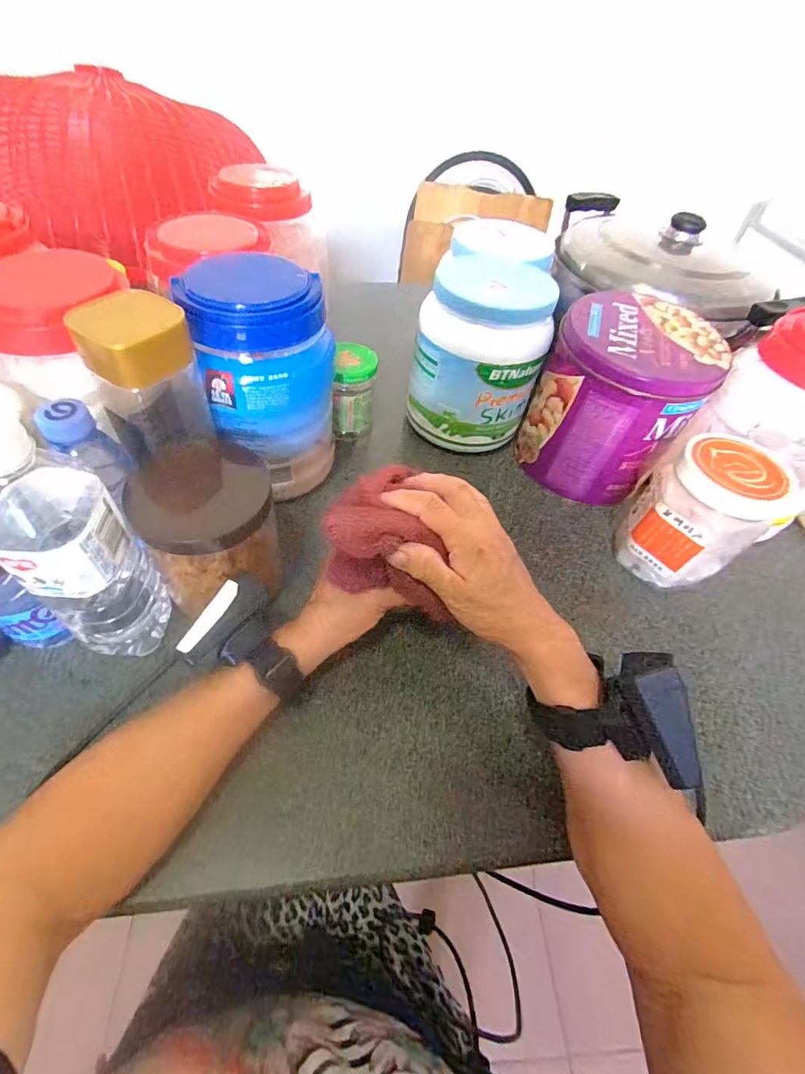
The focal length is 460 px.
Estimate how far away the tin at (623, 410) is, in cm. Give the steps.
Edge pixels: (662, 299), (581, 503)
Real size ≈ 23.4 cm
Apparent size = sqrt((662 - 581)^2 + (503 - 299)^2) = 219 px
Distance from the camera = focal length * real size / apparent size = 460 * 23.4 / 219 = 49.2 cm
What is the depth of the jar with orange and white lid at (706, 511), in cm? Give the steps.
Edge pixels: (624, 568), (774, 456)
Real size ≈ 17.4 cm
Apparent size = sqrt((774 - 624)^2 + (568 - 456)^2) = 187 px
Distance from the camera = focal length * real size / apparent size = 460 * 17.4 / 187 = 42.8 cm
